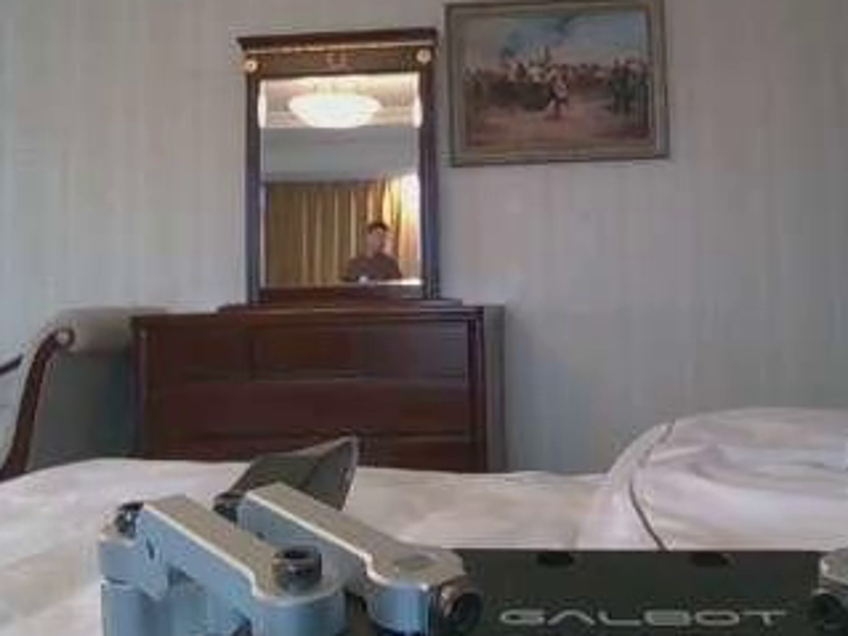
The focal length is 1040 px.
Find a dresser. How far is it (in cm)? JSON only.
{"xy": [240, 384], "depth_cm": 324.8}
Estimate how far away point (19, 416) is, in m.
3.036
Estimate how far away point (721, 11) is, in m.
3.651
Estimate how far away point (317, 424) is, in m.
3.226
